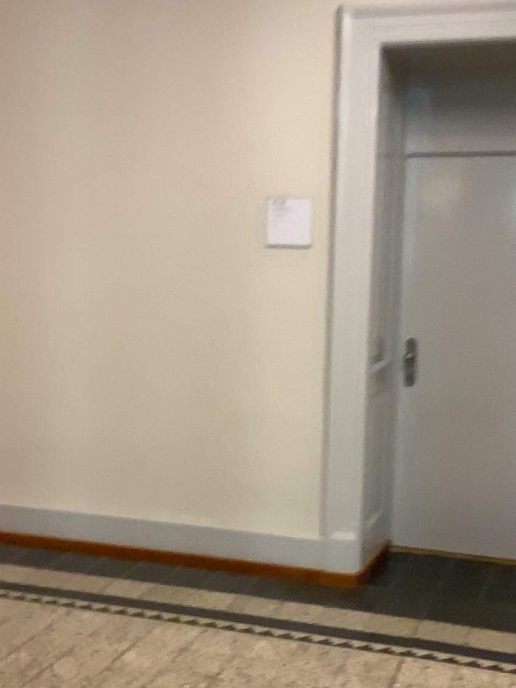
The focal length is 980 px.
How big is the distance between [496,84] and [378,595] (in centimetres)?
239

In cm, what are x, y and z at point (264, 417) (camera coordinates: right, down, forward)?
(3, 34, 450)

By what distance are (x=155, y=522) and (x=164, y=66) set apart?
213cm

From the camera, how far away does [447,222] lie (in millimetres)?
4737

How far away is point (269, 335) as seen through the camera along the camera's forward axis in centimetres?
445

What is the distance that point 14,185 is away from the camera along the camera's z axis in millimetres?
4833

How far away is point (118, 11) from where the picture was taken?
4.57m

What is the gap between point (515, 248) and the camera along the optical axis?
465 cm

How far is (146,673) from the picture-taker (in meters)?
3.40

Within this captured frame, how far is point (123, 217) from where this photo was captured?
4.65 metres

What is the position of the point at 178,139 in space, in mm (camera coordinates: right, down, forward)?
(-362, -925, 4518)

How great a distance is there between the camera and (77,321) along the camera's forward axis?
4.78 metres

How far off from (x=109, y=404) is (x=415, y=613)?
1782 mm

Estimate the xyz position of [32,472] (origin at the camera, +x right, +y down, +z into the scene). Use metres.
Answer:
(-1.14, 0.65, 4.95)

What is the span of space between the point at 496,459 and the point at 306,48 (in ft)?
7.00

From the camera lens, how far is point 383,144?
4218 millimetres
